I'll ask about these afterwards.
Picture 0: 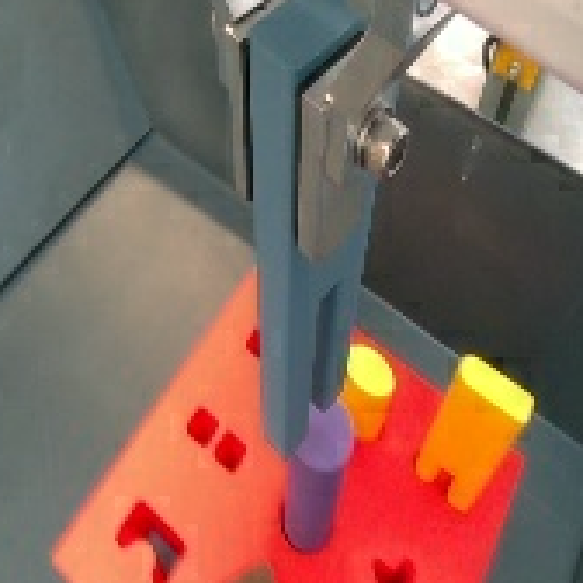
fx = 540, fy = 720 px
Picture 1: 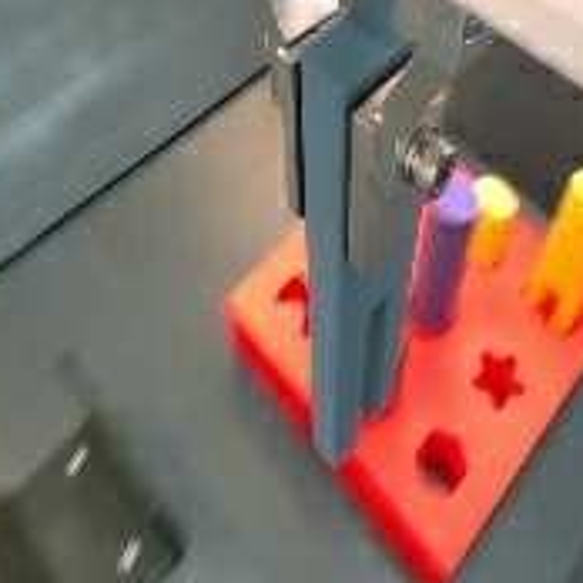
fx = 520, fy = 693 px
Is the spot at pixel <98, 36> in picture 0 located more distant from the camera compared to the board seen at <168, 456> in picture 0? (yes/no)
Yes

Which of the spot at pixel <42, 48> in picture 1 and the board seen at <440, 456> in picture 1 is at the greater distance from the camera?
The spot at pixel <42, 48> in picture 1

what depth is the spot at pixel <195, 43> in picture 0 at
19.7 inches

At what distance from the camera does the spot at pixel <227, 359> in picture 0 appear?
16.0 inches

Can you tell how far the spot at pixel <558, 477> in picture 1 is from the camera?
15.7 inches

